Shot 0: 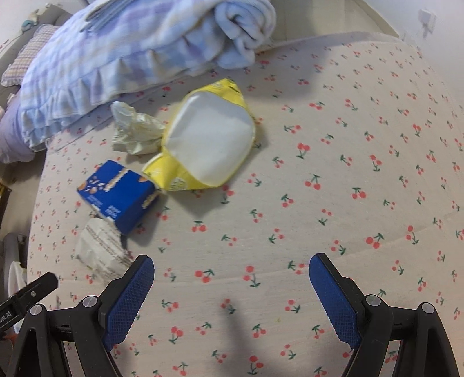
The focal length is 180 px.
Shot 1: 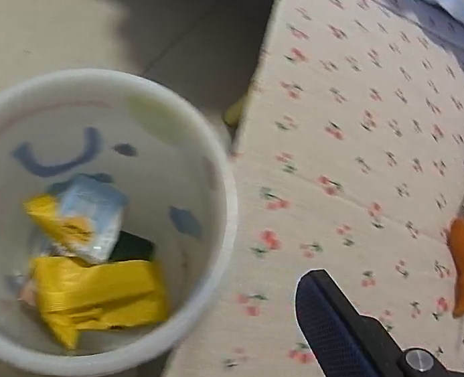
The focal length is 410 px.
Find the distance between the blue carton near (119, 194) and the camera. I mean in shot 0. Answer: Approximately 169mm.
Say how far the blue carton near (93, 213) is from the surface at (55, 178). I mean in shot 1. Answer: I'd say 50mm.
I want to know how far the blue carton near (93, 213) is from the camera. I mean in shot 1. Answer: Close to 336mm.
